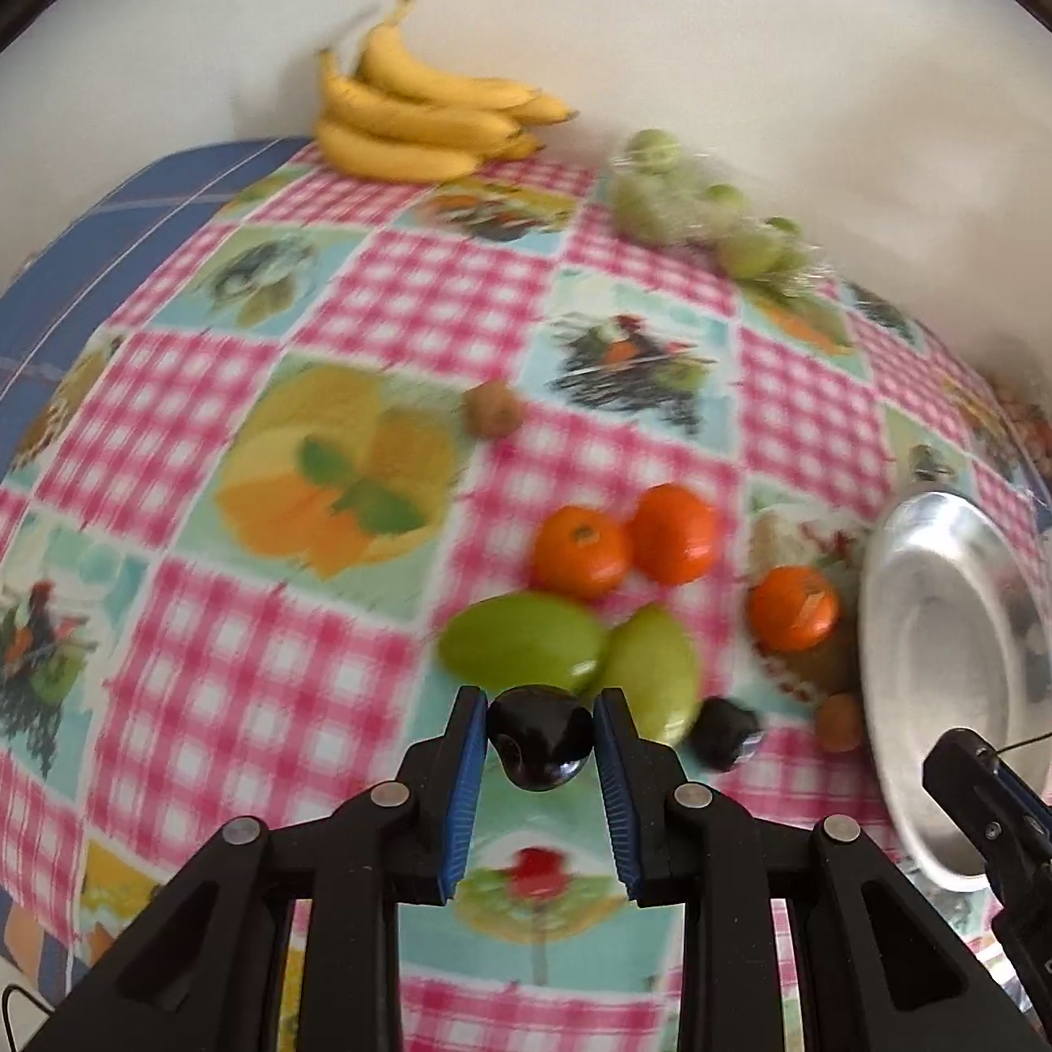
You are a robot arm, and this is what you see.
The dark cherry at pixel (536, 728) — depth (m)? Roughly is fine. 0.11 m.
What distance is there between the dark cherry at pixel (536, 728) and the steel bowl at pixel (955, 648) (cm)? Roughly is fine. 28 cm.
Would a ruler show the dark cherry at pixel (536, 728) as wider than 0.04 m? Nope.
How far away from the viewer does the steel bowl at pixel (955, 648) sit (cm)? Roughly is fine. 22 cm.
